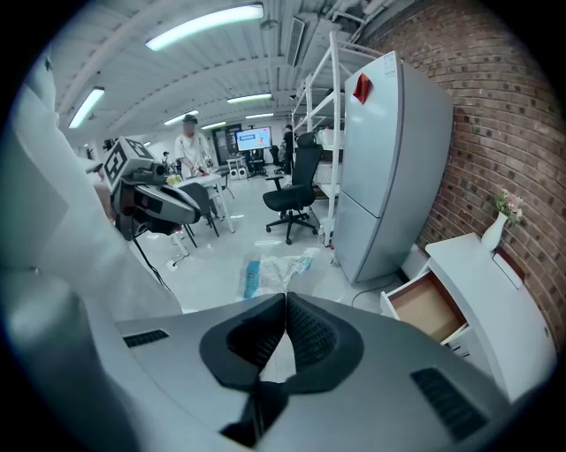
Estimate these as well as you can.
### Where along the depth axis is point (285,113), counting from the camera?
around 4848 mm

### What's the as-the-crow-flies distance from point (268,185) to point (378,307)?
around 3614 mm

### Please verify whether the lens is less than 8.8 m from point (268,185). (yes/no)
yes

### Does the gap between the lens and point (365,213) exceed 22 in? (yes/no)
yes

